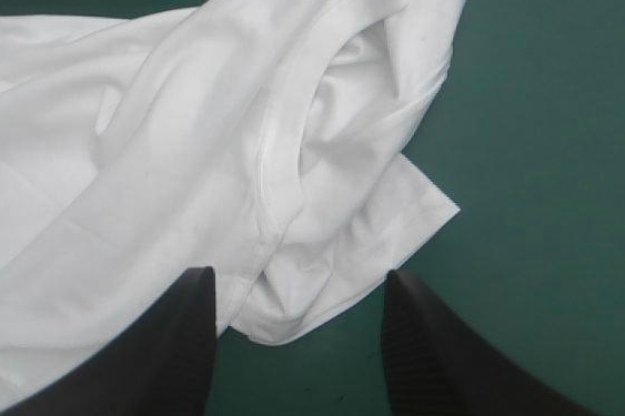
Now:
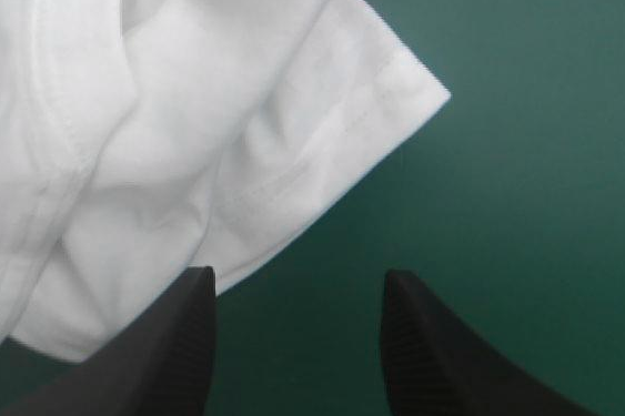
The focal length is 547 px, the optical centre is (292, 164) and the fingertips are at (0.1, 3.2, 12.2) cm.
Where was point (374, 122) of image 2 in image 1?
[419, 222]
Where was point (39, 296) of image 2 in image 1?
[250, 300]
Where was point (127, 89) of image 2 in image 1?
[300, 198]
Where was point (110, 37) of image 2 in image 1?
[293, 178]
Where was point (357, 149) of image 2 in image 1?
[410, 235]
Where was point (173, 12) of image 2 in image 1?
[321, 168]
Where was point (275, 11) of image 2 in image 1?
[367, 167]
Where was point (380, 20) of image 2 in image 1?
[420, 172]
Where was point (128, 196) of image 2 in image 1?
[295, 252]
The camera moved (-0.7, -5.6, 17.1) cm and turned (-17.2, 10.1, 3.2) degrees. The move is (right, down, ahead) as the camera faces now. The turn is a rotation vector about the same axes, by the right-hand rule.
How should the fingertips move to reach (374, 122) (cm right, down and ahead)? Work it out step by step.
Match in image 1: (419, 222)
Lens distortion: small
Without the rotation = (419, 222) rotated by (17.2, -10.1, -3.2) degrees = (319, 52)
Disparity in y = 52 − 122 = -70 px
Pixels from centre = 52 − 164 = -112 px
Depth = (focal length × move down − pixels from centre × move ahead) ÷ disparity = (547 × (-5.6) − (-112) × 17.1) ÷ (-70) = (-3063.2 − (-1915.2)) ÷ (-70) = -1148 ÷ (-70) = 16.4 cm
Right of the camera = (x − centre x) × depth ÷ focal length = (374 − 292) × 16.4 ÷ 547 = 2.5 cm
Down from the camera = (y − centre y) × depth ÷ focal length = (122 − 164) × 16.4 ÷ 547 = -1.3 cm
From the fingertips = (right, down, depth) − fingertips = (2.5, -1.3, 16.4) − (0.1, 3.2, 12.2) = (2.4, -4.5, 4.2) cm
Would closing now pinch that exact spot? no
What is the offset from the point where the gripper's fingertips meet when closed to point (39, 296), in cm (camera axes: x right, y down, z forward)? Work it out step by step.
Match in image 1: (250, 300)
Lens distortion: small
Without the rotation = (250, 300) rotated by (17.2, -10.1, -3.2) degrees = (156, 139)
Disparity in y = 139 − 296 = -157 px
Pixels from centre = 139 − 164 = -25 px
Depth = (focal length × move down − pixels from centre × move ahead) ÷ disparity = (547 × (-5.6) − (-25) × 17.1) ÷ (-157) = (-3063.2 − (-427.5)) ÷ (-157) = -2635.7 ÷ (-157) = 16.8 cm
Right of the camera = (x − centre x) × depth ÷ focal length = (39 − 292) × 16.8 ÷ 547 = -7.8 cm
Down from the camera = (y − centre y) × depth ÷ focal length = (296 − 164) × 16.8 ÷ 547 = 4.1 cm
From the fingertips = (right, down, depth) − fingertips = (-7.8, 4.1, 16.8) − (0.1, 3.2, 12.2) = (-7.9, 0.9, 4.6) cm
Would closing now pinch that exact spot? no
